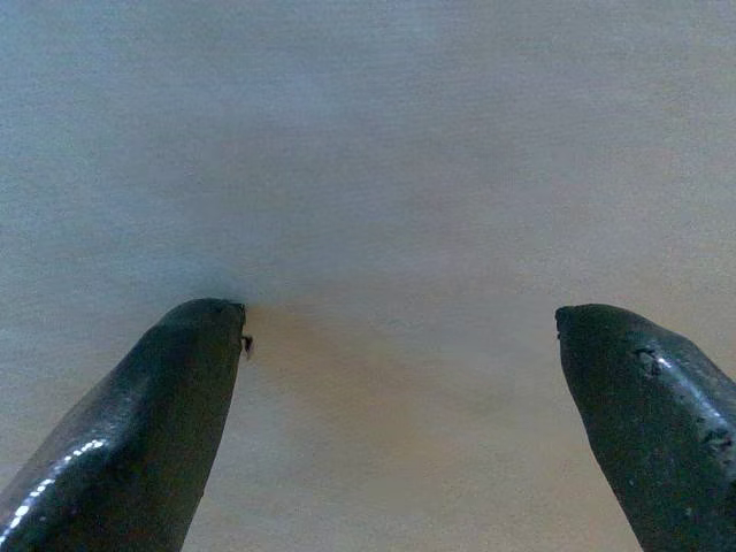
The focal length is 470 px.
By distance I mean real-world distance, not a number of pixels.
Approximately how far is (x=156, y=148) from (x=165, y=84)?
12 millimetres

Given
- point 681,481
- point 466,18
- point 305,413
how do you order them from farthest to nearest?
1. point 305,413
2. point 466,18
3. point 681,481

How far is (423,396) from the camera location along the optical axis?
0.397ft

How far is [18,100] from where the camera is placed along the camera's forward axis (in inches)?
3.13

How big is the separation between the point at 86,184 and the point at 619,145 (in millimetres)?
110

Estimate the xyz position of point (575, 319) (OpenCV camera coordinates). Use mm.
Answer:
(40, 9, 91)

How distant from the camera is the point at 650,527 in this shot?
0.067 meters

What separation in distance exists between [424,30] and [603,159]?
0.050 metres

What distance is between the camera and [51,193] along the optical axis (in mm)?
87

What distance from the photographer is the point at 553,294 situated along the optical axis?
0.116 meters

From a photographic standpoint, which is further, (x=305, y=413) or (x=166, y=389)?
(x=305, y=413)

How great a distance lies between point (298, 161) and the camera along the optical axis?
0.299 feet

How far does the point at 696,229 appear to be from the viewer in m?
0.116

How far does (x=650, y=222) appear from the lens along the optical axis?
0.113 metres

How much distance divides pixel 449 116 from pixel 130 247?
0.226 feet

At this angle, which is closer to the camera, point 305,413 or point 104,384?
point 104,384

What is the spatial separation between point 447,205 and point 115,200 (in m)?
0.067

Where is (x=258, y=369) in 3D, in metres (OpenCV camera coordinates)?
(-0.026, 0.023, 0.108)

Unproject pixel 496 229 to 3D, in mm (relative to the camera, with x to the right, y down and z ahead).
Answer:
(29, -9, 106)

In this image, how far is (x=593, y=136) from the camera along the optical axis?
3.97 inches

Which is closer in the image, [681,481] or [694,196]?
[681,481]

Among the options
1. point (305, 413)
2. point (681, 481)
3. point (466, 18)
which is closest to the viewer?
point (681, 481)

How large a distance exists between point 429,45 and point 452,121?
0.015m
